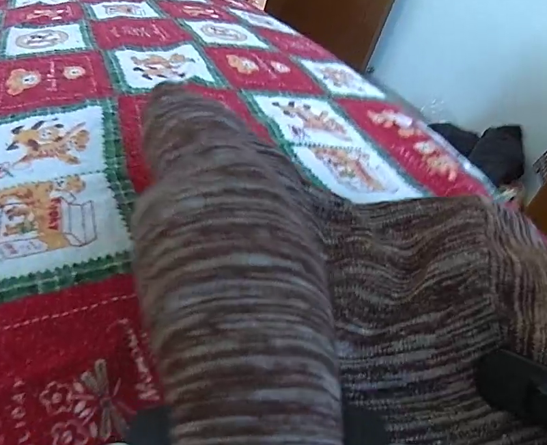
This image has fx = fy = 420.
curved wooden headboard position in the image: not in frame
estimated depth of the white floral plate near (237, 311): not found
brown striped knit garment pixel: (240, 281)
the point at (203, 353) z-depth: 85 millimeters
